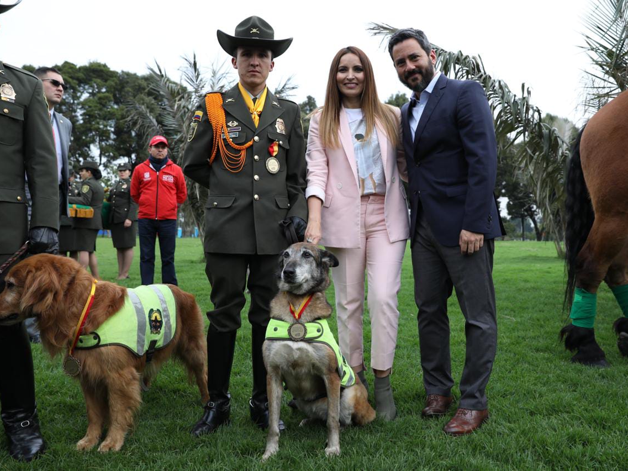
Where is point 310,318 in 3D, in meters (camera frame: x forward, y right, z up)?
(3.35, -0.02, -0.56)

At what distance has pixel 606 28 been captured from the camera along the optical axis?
7679 mm

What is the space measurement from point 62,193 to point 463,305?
3.47 meters

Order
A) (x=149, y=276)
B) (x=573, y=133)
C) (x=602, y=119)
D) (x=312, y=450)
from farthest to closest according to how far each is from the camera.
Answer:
1. (x=573, y=133)
2. (x=149, y=276)
3. (x=602, y=119)
4. (x=312, y=450)

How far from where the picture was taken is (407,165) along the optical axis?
157 inches

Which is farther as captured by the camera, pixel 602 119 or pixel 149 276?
pixel 149 276

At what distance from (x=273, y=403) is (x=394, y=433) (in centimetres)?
93

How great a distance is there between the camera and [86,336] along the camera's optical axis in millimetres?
3315

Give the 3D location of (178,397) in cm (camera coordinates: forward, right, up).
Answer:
(444, -120, -143)

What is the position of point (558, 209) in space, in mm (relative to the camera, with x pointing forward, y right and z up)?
(9980, 4944, 526)

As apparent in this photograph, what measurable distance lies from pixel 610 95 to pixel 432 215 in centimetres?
604

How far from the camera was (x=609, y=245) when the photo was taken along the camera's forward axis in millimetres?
4682

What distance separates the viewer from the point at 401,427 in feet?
11.9

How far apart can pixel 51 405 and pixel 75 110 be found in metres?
43.5

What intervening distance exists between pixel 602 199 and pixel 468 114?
2047mm

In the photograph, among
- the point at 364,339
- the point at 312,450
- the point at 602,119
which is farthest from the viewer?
the point at 364,339

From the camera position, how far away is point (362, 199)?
156 inches

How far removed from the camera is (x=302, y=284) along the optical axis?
3.38 metres

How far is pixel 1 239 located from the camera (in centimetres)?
322

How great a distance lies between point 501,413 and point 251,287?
2150mm

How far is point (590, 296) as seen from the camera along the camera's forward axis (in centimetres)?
504

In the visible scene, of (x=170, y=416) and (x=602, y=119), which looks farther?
(x=602, y=119)

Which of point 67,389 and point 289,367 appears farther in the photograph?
point 67,389
